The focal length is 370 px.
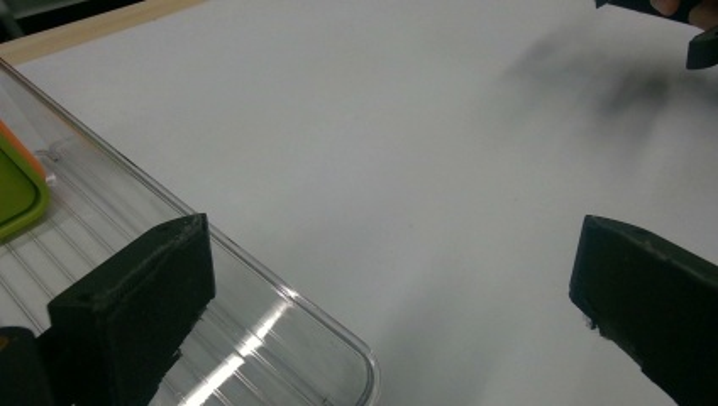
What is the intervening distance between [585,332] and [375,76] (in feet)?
0.788

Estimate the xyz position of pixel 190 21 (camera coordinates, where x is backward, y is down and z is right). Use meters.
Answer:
(-0.356, -0.178, -0.164)

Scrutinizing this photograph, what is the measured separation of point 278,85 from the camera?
0.296 metres

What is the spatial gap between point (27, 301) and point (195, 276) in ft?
0.498

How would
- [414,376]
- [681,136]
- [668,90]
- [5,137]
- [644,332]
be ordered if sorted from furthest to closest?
[668,90]
[681,136]
[5,137]
[414,376]
[644,332]

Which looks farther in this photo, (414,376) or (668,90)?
(668,90)

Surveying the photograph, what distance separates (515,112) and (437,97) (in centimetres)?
6.4

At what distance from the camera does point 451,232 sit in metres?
0.213

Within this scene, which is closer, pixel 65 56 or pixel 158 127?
pixel 158 127

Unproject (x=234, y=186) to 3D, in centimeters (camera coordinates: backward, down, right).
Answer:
(-22.3, -1.0, -7.6)

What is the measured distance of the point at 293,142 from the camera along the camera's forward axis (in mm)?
252

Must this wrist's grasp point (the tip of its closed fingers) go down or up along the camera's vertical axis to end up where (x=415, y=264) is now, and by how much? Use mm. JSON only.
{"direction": "down", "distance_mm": 26}

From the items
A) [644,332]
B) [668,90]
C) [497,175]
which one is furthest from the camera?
[668,90]

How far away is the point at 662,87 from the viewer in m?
0.342

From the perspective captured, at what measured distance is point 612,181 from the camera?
0.827 ft

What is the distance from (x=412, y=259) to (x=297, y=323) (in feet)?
0.227

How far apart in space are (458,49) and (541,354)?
0.949 feet

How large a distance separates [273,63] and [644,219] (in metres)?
0.300

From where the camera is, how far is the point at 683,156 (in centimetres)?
27.7

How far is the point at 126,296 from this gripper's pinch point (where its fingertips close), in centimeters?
7.3

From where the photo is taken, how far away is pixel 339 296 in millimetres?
182

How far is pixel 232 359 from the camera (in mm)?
158

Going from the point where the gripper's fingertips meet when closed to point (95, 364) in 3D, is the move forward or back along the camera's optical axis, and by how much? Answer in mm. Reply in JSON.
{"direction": "back", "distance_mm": 59}

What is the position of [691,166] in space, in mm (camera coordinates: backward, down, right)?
(-270, -27, 246)

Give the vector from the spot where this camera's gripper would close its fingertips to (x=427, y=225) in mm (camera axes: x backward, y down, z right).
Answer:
(-101, 6, 30)

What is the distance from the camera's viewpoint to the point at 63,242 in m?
0.189

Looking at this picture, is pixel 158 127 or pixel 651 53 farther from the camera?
pixel 651 53
